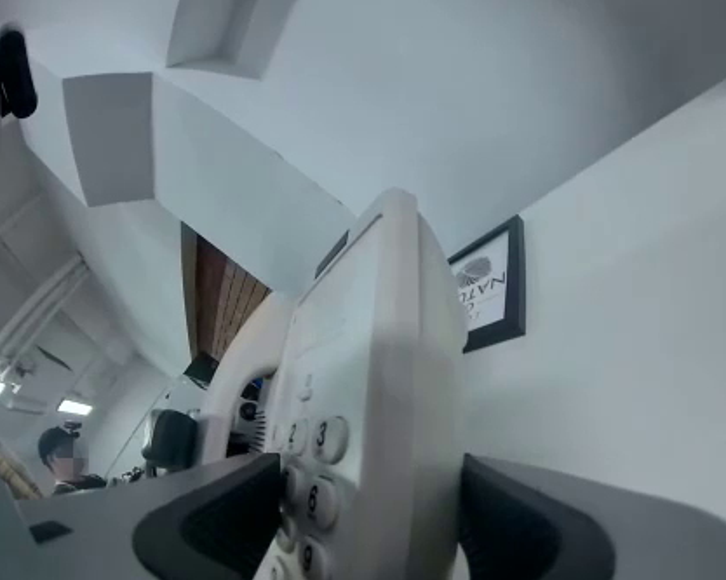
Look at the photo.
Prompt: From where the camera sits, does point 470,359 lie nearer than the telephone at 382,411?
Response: no

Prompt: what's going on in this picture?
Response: a gripper with dark-tipped fingers is around a white corded-style telephone with number buttons, with a framed picture on the wall behind it and a person in the background.

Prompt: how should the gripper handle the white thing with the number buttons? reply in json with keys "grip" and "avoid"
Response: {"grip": "hold the body gently by its sides", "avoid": "pressing the number buttons or knocking the handset loose"}

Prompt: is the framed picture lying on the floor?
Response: no, it's on the wall

